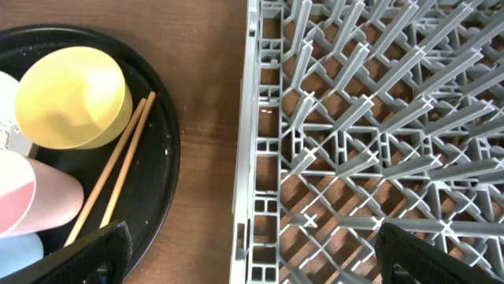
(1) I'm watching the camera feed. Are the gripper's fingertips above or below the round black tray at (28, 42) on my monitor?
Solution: below
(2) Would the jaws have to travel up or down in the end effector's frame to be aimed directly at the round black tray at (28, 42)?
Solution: up
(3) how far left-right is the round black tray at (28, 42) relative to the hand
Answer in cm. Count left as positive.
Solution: 30.2
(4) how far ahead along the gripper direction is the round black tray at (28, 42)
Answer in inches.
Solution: 11.6
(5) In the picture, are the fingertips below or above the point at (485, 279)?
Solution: above
